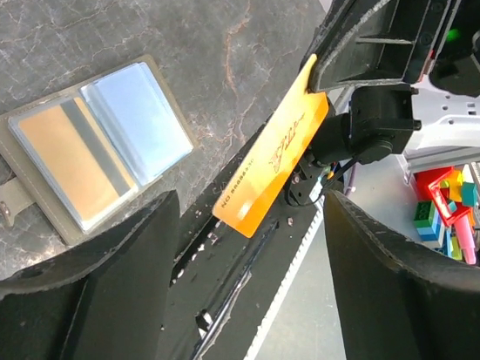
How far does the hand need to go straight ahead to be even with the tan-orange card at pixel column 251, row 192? About 1.6 centimetres along the axis.
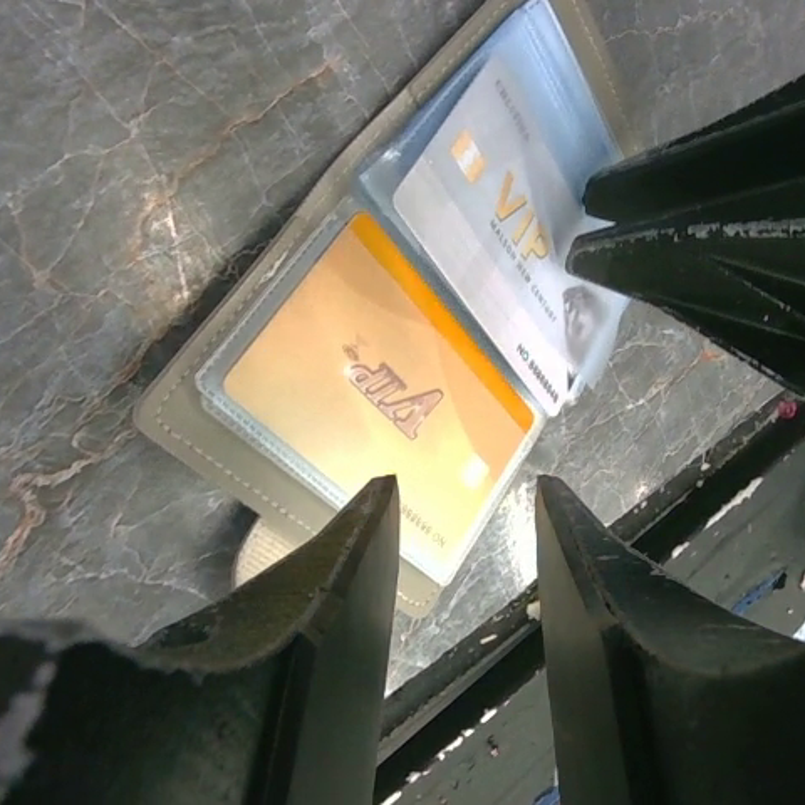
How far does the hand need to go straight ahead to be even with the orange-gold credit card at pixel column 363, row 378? About 3.8 centimetres along the axis.
